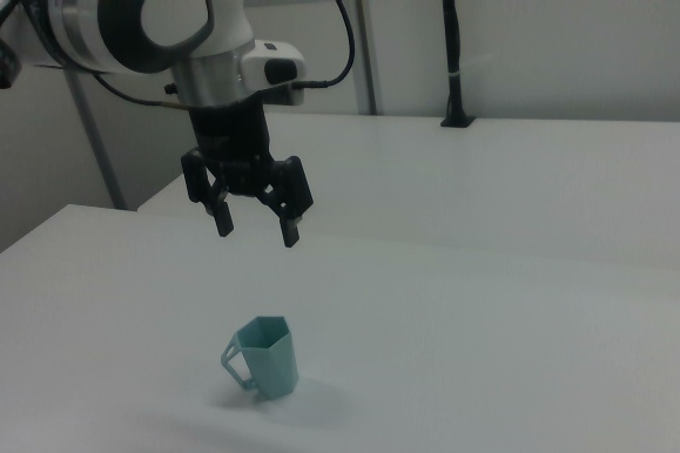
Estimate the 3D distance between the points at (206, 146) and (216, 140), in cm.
1.7
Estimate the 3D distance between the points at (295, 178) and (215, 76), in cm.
13.1
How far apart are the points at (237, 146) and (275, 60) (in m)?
0.092
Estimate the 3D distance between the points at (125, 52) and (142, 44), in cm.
1.6
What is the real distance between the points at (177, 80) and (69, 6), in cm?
12.9
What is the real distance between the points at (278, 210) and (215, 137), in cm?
10.2
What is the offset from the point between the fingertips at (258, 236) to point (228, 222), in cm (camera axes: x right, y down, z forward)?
-3.8, -1.7, 1.6
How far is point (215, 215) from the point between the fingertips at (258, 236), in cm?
5.5
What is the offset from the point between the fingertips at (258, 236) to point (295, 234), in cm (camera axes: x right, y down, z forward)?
4.4, 0.0, -3.7
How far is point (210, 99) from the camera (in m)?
0.679
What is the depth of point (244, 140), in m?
0.714
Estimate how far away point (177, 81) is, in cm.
68.5
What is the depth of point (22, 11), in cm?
60.7
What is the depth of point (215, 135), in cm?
70.8
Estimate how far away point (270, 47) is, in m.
0.713
